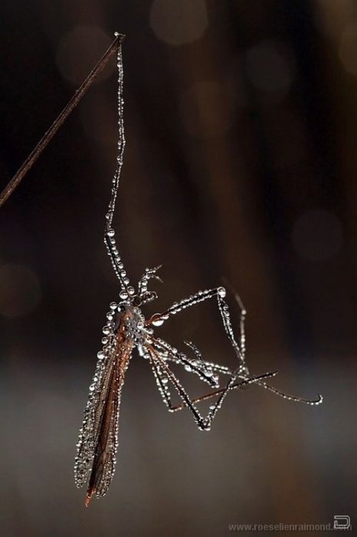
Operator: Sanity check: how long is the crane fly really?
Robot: 3.6 cm.
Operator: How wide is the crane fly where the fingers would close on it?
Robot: 1.7 cm.
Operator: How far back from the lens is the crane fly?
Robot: 6.4 cm.
